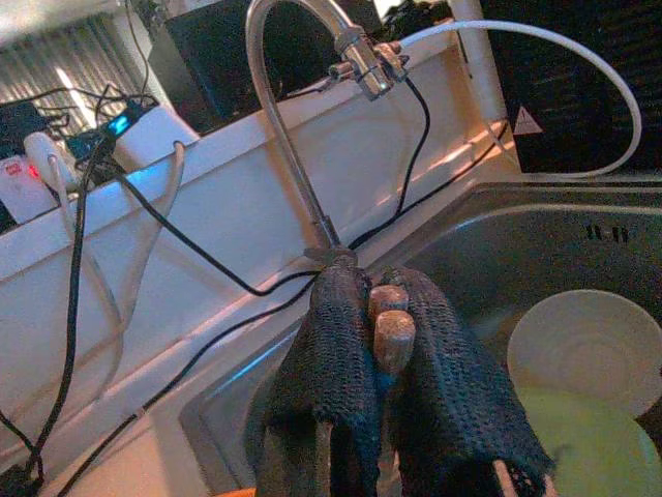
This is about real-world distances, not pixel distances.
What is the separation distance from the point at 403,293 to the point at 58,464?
0.515 metres

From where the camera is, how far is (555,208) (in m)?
0.515

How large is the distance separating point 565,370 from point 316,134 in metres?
0.426

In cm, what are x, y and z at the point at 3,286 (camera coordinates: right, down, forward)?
(-31.0, 3.3, 39.1)

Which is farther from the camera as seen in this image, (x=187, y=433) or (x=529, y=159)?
(x=529, y=159)

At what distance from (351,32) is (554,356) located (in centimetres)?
43.5

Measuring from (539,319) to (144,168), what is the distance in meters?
0.494

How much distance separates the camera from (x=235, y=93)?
0.585m

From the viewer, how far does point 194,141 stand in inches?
17.36

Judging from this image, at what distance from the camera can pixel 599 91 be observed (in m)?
0.472

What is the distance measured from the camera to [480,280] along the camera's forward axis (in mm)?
588

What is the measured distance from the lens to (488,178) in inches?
25.79

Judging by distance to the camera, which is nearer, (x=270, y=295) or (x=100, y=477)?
(x=100, y=477)

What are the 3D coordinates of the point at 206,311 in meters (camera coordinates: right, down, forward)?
(-0.159, 0.075, 0.520)

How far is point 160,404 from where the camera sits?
0.477 metres

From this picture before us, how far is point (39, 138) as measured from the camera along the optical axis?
40.5cm

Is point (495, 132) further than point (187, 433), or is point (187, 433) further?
point (495, 132)

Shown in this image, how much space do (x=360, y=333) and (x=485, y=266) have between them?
55.1 centimetres

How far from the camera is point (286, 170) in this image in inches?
20.98

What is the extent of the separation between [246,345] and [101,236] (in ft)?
0.666

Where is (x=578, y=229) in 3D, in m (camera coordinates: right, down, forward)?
(0.293, -0.026, 0.504)
